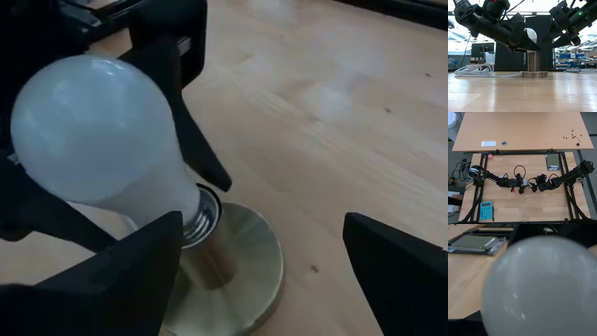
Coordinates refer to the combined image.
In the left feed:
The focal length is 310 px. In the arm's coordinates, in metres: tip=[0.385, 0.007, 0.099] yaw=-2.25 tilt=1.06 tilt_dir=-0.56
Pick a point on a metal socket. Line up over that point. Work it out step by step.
Metal socket: pixel (216, 272)
Where the gripper would land: (288, 306)
Error right in the image ≈ -0.037 m
Error up in the image ≈ 0.011 m
Image right, in the arm's axes = (cos(yaw), sin(yaw)) = (cos(-2.25), sin(-2.25)) = (-0.628, -0.778)
Image up, in the arm's axes = (-sin(yaw), cos(yaw)) = (0.778, -0.628)
Move = error right × image right + error up × image up = -0.037 × (-0.628, -0.778) + 0.011 × (0.778, -0.628) = (0.032, 0.022) m
Target = tip + move = (0.385, 0.007) + (0.032, 0.022) = (0.417, 0.029) m
Length of the move = √(0.032² + 0.022²) = 0.039 m
Lined up before moving (within 0.02 m)? 0.039 ≥ 0.02, so no
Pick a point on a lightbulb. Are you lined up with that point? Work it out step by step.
Lightbulb: pixel (99, 140)
Where the gripper would land: (288, 306)
Error right in the image ≈ -0.045 m
Error up in the image ≈ 0.010 m
Image right, in the arm's axes = (cos(yaw), sin(yaw)) = (cos(-2.25), sin(-2.25)) = (-0.628, -0.778)
Image up, in the arm's axes = (-sin(yaw), cos(yaw)) = (0.778, -0.628)
Move = error right × image right + error up × image up = -0.045 × (-0.628, -0.778) + 0.010 × (0.778, -0.628) = (0.036, 0.029) m
Target = tip + move = (0.385, 0.007) + (0.036, 0.029) = (0.421, 0.036) m
Length of the move = √(0.036² + 0.029²) = 0.046 m
Lined up (within 0.02 m)? 0.046 ≥ 0.02, so no
